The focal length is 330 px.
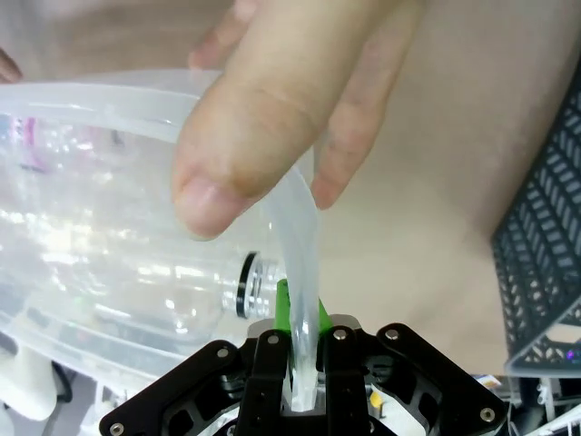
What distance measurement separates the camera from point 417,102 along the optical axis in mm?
208

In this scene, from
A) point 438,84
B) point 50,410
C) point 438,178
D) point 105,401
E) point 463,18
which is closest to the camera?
point 463,18

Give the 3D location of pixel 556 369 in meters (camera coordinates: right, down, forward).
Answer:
(0.187, 0.102, 0.162)

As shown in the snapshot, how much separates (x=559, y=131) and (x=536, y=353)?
16.4 cm

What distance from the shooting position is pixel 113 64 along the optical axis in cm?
22.0

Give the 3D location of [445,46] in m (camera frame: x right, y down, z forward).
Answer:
(0.101, -0.117, 0.178)

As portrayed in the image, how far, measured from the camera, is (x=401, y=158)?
0.782 ft

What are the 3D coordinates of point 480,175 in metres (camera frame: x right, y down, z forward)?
(0.152, -0.039, 0.233)

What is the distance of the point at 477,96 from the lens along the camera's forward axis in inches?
7.63

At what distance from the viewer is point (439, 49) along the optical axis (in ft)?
0.590

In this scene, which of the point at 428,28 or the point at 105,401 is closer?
the point at 428,28

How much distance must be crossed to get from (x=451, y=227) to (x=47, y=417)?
0.795 m

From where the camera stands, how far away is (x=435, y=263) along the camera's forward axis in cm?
30.1

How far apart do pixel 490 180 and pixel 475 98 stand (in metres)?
0.072

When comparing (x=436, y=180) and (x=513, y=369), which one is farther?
(x=436, y=180)

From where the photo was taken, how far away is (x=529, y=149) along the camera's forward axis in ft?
0.680

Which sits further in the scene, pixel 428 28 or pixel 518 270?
pixel 518 270

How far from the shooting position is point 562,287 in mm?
156

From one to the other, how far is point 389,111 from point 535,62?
0.390 ft

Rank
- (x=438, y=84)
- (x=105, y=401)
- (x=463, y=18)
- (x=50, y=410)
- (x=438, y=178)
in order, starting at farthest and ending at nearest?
(x=105, y=401) > (x=50, y=410) > (x=438, y=178) > (x=438, y=84) > (x=463, y=18)

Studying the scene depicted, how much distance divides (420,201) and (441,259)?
0.246ft

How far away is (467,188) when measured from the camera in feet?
0.796

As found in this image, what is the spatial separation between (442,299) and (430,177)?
0.527 feet
